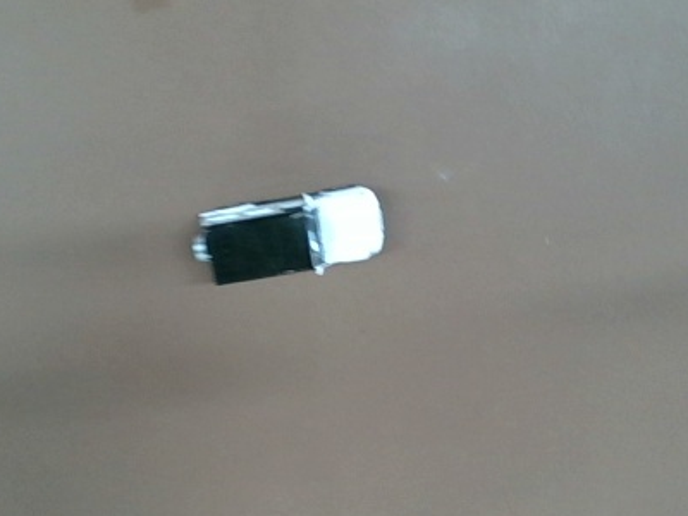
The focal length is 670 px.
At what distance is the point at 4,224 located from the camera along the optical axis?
482 mm

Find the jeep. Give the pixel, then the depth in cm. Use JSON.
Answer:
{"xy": [289, 236], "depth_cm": 47.4}

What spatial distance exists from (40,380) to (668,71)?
1.715 ft

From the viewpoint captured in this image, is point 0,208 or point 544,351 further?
point 544,351

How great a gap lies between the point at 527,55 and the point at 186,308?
0.308 meters

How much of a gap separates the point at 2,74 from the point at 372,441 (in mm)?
392

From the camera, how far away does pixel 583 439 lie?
550mm

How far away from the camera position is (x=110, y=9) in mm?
457

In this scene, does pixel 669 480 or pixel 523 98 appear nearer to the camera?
pixel 523 98

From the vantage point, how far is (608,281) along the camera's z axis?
523 millimetres

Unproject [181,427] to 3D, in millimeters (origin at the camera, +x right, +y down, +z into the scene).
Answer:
(-132, 137, 525)

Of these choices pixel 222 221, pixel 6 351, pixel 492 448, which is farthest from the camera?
pixel 492 448

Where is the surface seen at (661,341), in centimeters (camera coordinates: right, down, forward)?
(24.9, 6.6, 53.6)

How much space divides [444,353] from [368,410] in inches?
2.98

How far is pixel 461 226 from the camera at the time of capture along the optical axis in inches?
19.96

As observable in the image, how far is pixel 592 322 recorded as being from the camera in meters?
0.530

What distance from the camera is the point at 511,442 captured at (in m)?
0.547

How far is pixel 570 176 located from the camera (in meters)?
0.504
